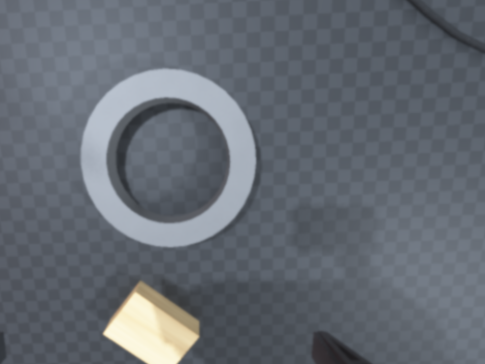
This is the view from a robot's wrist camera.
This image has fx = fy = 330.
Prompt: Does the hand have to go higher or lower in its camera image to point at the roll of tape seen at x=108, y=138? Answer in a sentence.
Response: The answer is up.

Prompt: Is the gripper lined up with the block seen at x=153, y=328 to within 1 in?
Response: no

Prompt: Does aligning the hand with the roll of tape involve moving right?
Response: no

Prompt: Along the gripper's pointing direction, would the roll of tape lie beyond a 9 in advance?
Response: no

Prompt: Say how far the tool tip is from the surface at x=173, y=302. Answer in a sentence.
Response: The gap is 5.7 in.

